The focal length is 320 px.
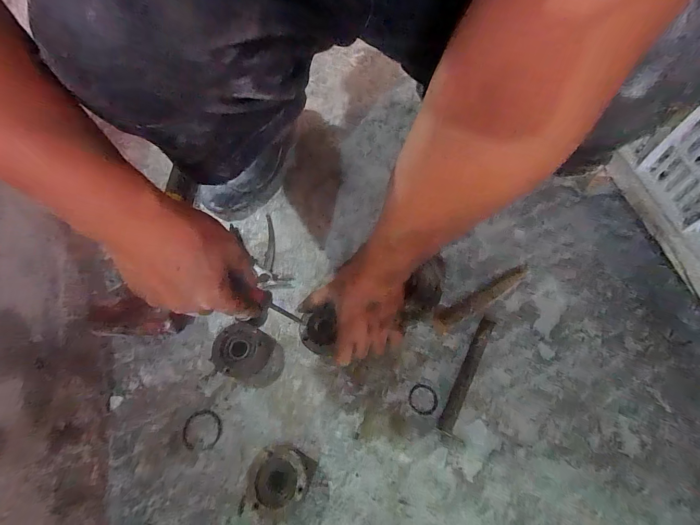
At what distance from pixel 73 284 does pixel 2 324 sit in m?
0.097

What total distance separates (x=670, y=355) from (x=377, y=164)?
46.7 cm

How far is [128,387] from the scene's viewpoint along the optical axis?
0.417 meters

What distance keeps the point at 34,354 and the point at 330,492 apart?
15.04 inches

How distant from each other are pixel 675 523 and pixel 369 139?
2.019ft

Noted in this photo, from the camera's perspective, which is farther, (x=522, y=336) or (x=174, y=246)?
(x=522, y=336)

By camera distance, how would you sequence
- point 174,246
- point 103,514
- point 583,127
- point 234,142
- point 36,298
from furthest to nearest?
point 36,298 → point 103,514 → point 234,142 → point 174,246 → point 583,127

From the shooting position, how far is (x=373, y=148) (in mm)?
561

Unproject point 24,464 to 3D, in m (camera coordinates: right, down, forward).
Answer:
(-0.326, 0.203, 0.320)

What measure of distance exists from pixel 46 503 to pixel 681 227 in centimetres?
75.5

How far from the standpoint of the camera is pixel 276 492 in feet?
1.121

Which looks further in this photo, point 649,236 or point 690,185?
point 649,236

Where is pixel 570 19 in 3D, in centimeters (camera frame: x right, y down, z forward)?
(9.3, -10.2, 13.4)

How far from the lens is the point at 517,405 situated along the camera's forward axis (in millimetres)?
391

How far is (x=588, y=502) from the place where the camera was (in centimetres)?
34.0

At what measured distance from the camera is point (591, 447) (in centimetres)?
36.4

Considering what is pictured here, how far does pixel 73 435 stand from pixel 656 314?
0.711 meters

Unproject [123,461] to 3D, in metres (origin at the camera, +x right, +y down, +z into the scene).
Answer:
(-0.270, 0.236, 0.380)

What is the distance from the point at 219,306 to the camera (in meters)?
0.270

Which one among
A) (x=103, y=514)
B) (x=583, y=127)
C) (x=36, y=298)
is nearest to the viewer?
(x=583, y=127)

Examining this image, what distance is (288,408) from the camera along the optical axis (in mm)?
404

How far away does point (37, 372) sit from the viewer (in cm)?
36.8
